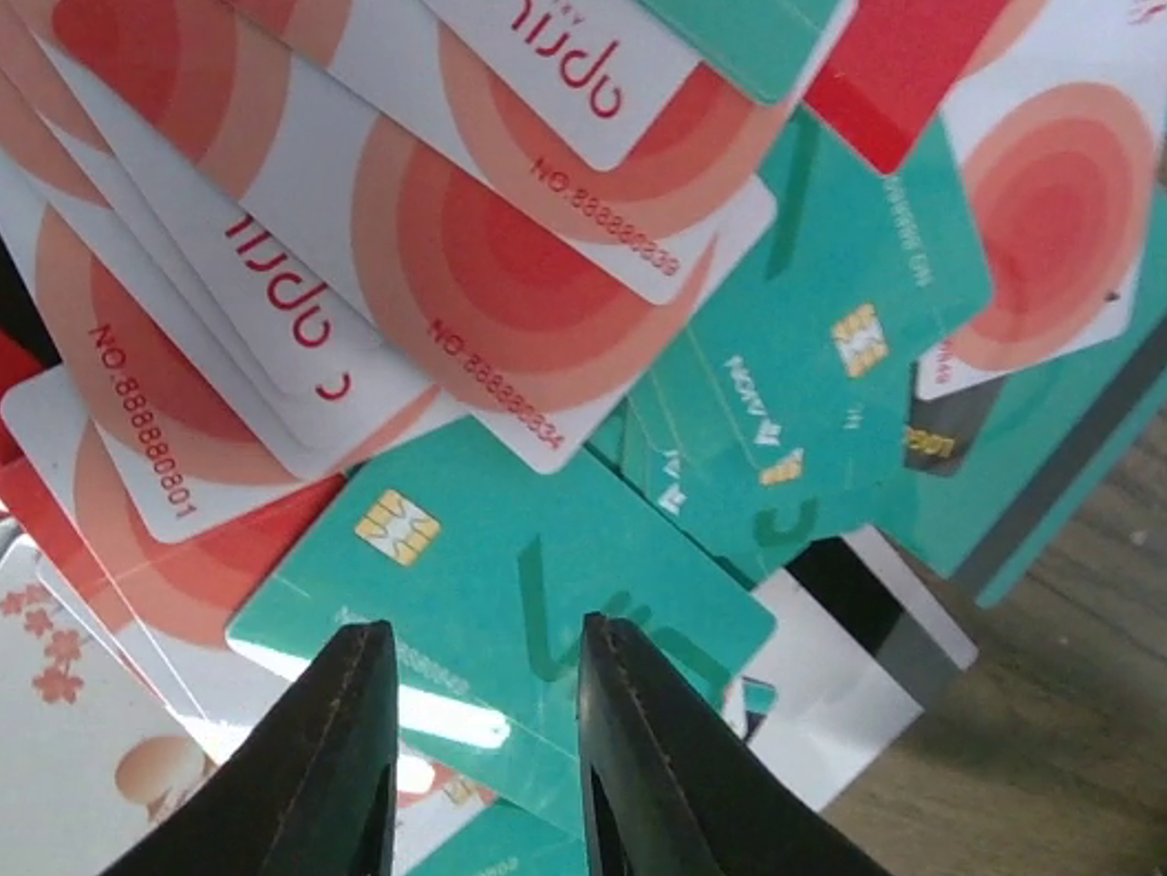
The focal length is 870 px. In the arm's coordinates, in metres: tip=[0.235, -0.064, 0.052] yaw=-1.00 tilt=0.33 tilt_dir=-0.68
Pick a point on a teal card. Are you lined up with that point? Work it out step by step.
Teal card: at (448, 541)
Going straight down, the gripper lands at: (416, 521)
Gap right in the picture ≈ 0.004 m
Gap up in the picture ≈ -0.005 m
Picture right, in the arm's axes = (cos(yaw), sin(yaw)) = (cos(-1.00), sin(-1.00)) = (0.540, -0.841)
Picture up, in the arm's axes = (-sin(yaw), cos(yaw)) = (0.841, 0.540)
Move = gap right × picture right + gap up × picture up = 0.004 × (0.540, -0.841) + (-0.005) × (0.841, 0.540) = (-0.002, -0.006) m
Goal = tip + move = (0.235, -0.064) + (-0.002, -0.006) = (0.233, -0.070) m
Length of the move = √((-0.002)² + (-0.006)²) = 0.006 m
Lined up (within 0.02 m)? 0.006 < 0.02, so yes
